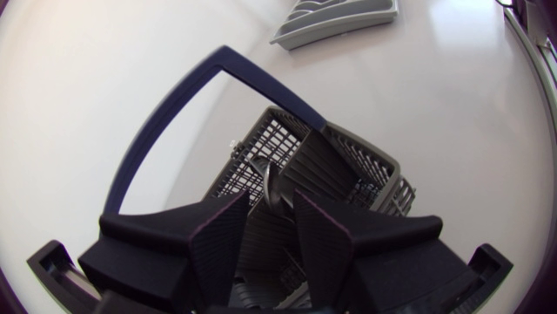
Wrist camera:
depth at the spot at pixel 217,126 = 23.8 inches.
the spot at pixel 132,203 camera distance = 21.4 inches.
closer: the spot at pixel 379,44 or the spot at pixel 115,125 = The spot at pixel 379,44.
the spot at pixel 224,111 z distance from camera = 24.6 inches.
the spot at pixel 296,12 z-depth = 20.6 inches.
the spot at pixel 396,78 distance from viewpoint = 9.5 inches.
